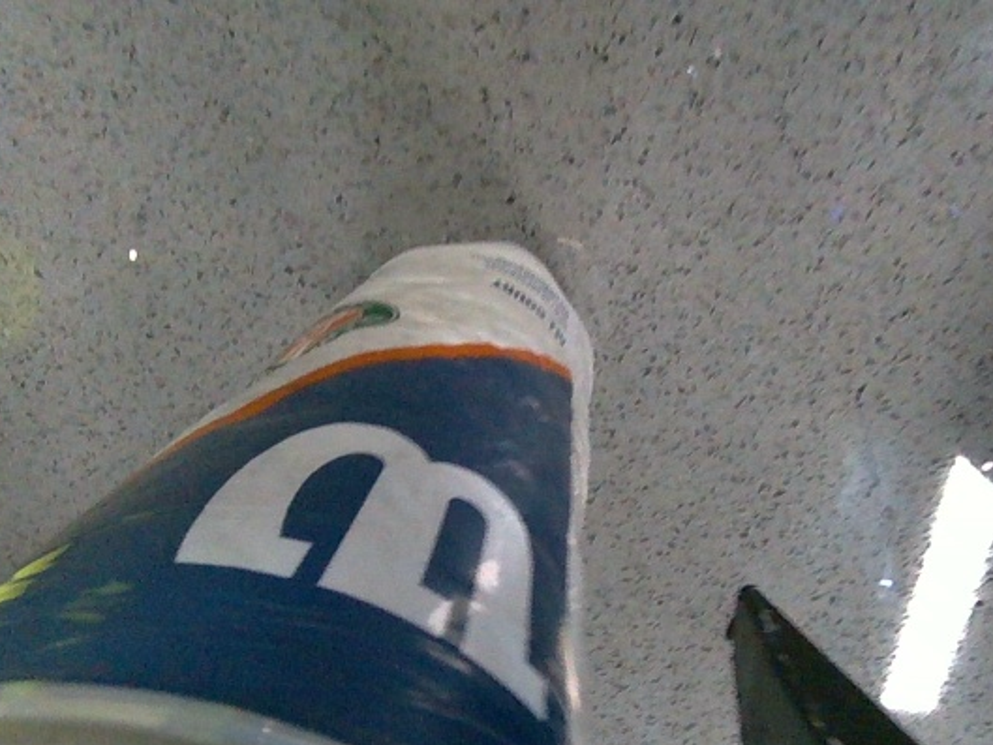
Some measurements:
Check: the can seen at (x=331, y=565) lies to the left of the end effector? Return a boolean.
true
